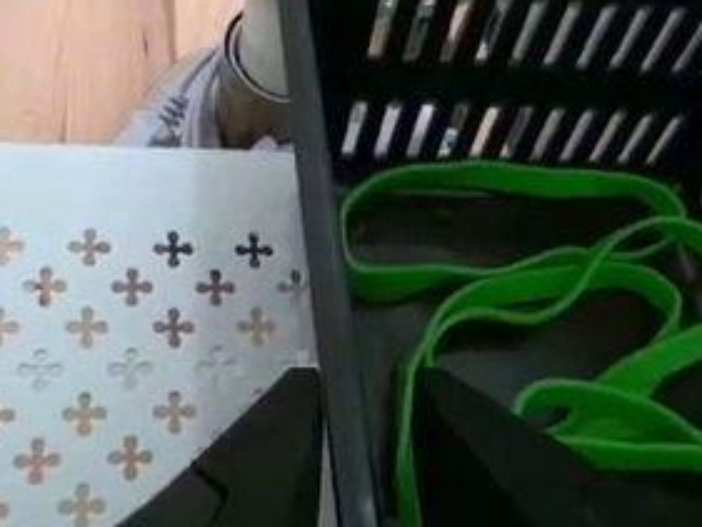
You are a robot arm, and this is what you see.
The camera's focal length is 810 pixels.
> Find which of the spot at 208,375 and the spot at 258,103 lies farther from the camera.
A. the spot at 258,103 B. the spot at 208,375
A
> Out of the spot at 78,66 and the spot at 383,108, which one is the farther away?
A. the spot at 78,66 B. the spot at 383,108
A
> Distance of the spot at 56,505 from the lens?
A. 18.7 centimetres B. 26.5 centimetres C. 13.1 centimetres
C
